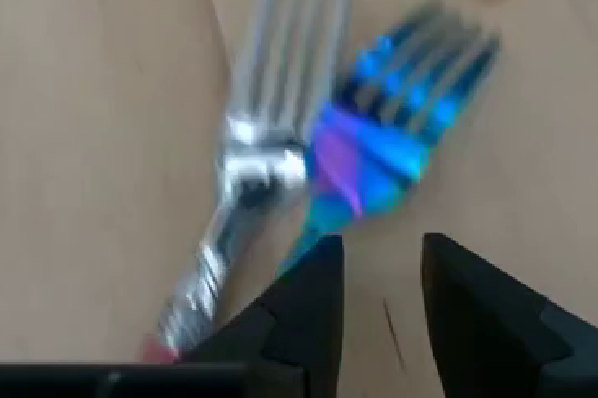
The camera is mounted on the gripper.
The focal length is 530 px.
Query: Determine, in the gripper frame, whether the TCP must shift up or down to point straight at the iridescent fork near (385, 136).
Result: up
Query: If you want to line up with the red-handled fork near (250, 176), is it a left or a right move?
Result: left
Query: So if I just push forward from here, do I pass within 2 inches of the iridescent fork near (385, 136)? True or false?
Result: true
